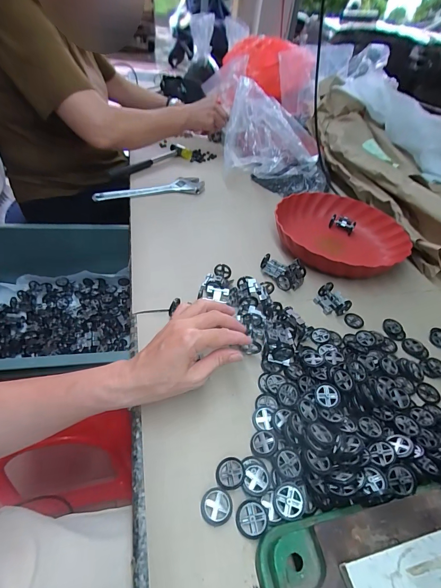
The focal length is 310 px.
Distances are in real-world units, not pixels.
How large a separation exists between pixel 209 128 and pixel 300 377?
2.354 ft

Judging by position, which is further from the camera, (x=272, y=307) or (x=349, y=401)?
(x=272, y=307)

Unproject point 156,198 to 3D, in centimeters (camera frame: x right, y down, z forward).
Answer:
(-14.0, -20.9, 67.1)

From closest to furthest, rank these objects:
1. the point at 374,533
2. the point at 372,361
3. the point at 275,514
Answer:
the point at 374,533 < the point at 275,514 < the point at 372,361

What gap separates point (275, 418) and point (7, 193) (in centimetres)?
104.9

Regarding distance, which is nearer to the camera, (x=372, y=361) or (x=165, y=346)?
(x=165, y=346)

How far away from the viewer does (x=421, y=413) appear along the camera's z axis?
13.94 inches

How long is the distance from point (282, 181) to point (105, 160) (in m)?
0.487

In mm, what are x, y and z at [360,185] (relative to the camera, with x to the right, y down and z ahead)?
(320, -247, 698)

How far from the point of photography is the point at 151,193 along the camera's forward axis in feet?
2.166

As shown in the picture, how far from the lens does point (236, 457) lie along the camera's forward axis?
302 millimetres

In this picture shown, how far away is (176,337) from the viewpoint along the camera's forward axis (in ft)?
0.984

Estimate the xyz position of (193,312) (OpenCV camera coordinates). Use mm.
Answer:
(-29, 20, 331)

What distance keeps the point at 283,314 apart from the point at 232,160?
45.3cm

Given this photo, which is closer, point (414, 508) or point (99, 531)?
point (414, 508)

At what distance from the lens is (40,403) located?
0.286 m

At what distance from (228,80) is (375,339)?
92.8cm

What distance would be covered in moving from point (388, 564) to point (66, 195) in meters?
0.893

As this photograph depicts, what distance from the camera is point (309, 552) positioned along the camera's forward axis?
9.37 inches

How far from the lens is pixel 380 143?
2.400 ft

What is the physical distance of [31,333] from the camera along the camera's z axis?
618 millimetres

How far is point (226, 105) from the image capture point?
103.7 cm

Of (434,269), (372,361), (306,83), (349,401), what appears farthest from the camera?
(306,83)
